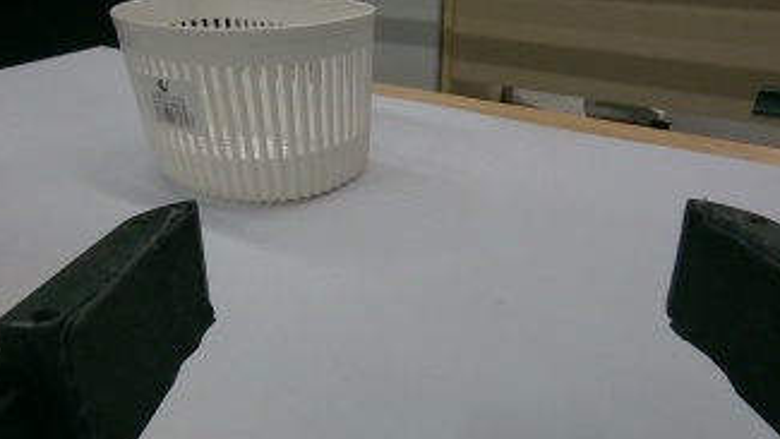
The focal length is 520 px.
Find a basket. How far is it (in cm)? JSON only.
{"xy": [250, 61], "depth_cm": 25.6}
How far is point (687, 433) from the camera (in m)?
0.167
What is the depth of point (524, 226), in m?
0.279
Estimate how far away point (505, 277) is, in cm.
23.9
